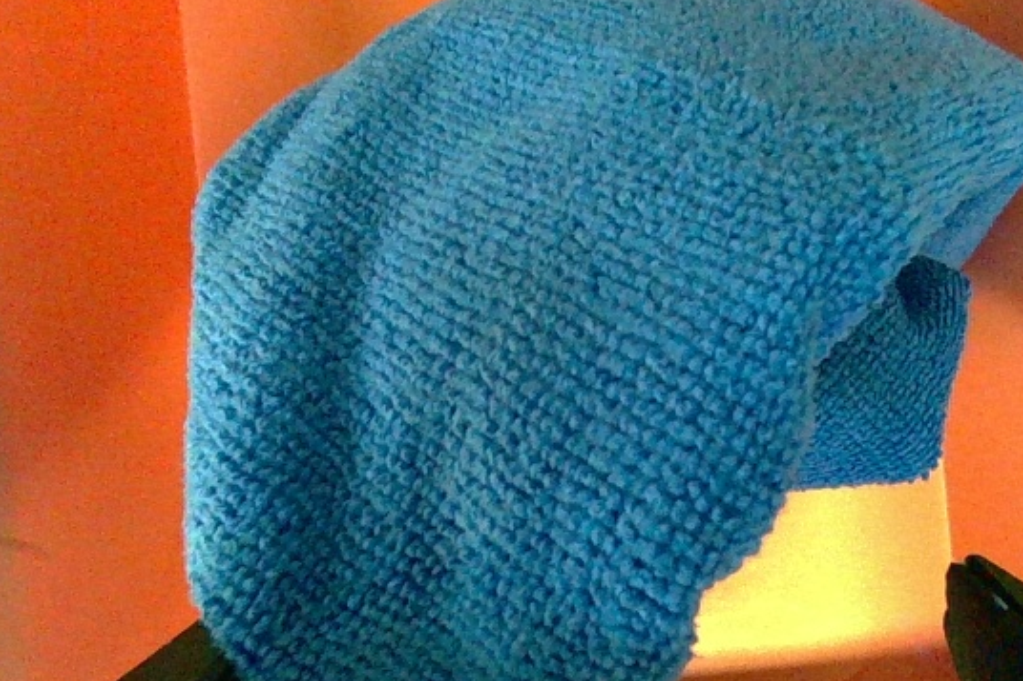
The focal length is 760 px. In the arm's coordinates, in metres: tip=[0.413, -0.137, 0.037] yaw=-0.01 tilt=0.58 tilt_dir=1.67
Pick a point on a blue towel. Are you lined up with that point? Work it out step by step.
Blue towel: at (554, 378)
Going straight down, the gripper lands at: (612, 576)
Offset right in the picture ≈ -0.006 m
Offset up in the picture ≈ 0.023 m
Picture right, in the arm's axes = (cos(yaw), sin(yaw)) = (cos(-0.01), sin(-0.01)) = (1.000, -0.010)
Picture up, in the arm's axes = (-sin(yaw), cos(yaw)) = (0.010, 1.000)
Move = offset right × picture right + offset up × picture up = -0.006 × (1.000, -0.010) + 0.023 × (0.010, 1.000) = (-0.006, 0.023) m
Target = tip + move = (0.413, -0.137) + (-0.006, 0.023) = (0.407, -0.114) m
Distance to move = √((-0.006)² + 0.023²) = 0.024 m
Lined up (within 0.02 m)? 0.024 ≥ 0.02, so no
